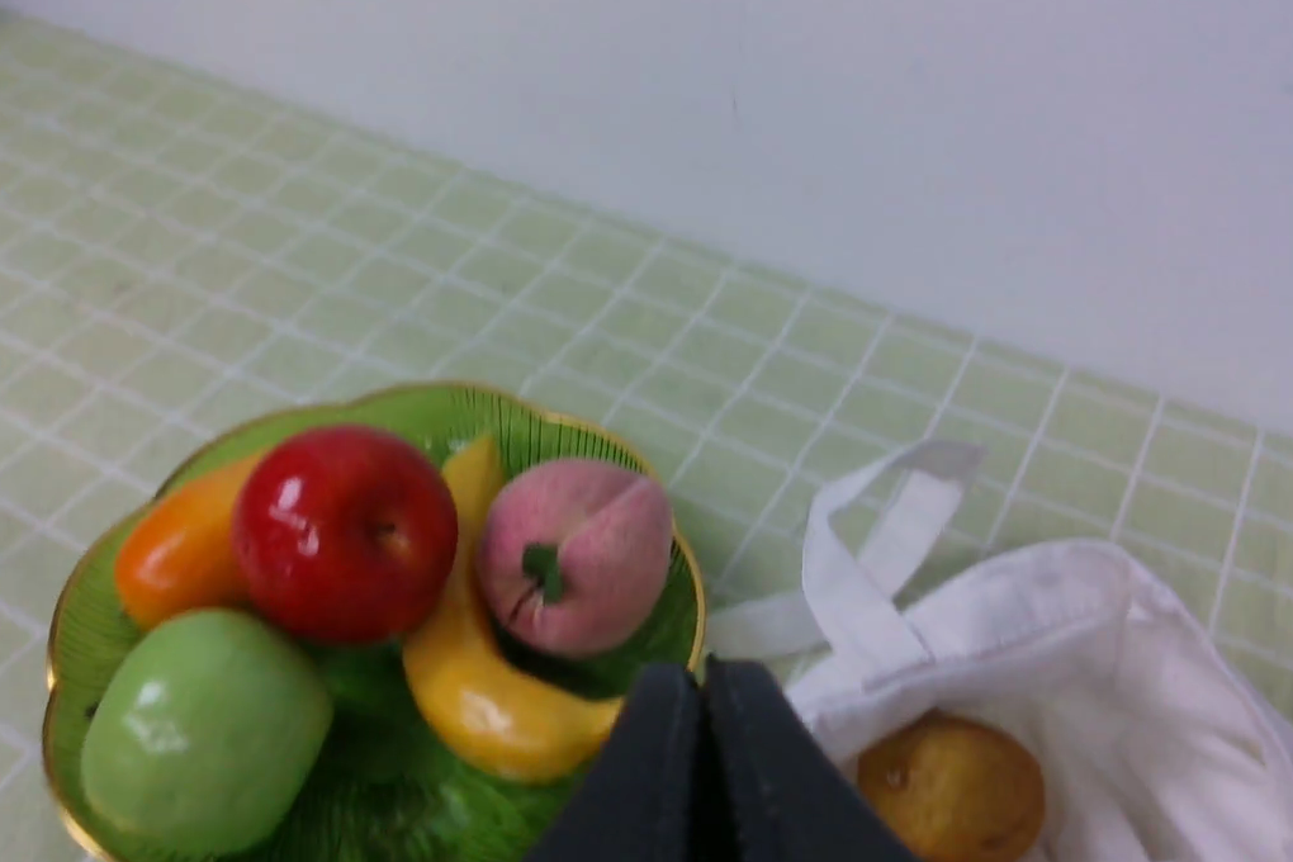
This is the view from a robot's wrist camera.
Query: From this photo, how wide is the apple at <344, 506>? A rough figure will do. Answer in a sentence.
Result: It measures about 8 centimeters.
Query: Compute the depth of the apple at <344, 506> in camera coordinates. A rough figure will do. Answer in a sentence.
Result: It's about 41 centimeters away.
